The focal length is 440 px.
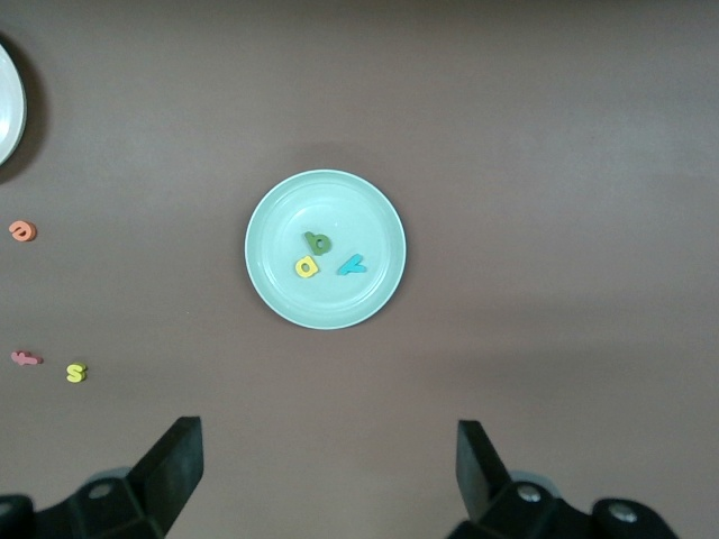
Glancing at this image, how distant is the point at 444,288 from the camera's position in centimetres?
57.3

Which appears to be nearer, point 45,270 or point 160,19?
point 160,19

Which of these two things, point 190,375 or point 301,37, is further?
point 190,375

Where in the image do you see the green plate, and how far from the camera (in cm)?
(281, 225), 55.1 cm

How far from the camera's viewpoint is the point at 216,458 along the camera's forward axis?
0.599 m

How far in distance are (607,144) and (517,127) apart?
0.119 m

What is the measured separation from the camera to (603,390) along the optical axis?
595 mm

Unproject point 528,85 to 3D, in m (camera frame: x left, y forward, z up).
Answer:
(-0.209, 0.542, 0.233)

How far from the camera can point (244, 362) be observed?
0.581 metres

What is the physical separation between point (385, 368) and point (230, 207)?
0.294 meters

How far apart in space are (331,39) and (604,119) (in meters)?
0.359

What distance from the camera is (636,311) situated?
582mm

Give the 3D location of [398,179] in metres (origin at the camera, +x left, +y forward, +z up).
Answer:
(-0.046, 0.554, 0.118)

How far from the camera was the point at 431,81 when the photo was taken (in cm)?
54.0

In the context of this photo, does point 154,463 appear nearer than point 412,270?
Yes

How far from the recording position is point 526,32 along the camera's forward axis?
534mm

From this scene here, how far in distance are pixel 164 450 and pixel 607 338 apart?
0.605 metres

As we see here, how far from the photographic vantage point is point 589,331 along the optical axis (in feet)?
1.917
